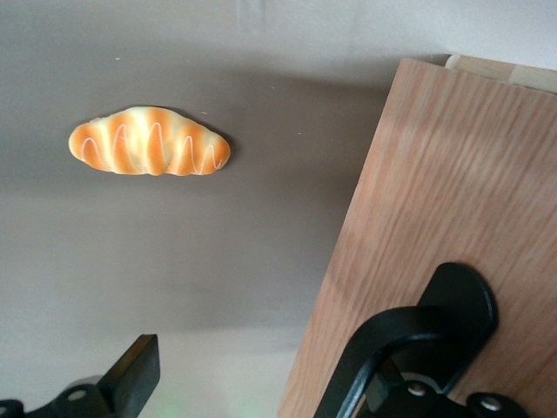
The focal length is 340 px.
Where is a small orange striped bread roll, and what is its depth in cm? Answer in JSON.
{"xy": [150, 141], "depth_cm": 28.7}
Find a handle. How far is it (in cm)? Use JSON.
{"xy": [410, 340], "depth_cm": 11.8}
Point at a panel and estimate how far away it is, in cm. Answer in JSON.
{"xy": [452, 174], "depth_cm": 13.2}
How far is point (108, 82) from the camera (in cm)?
29.2
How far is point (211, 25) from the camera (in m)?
0.29
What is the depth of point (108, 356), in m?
0.46
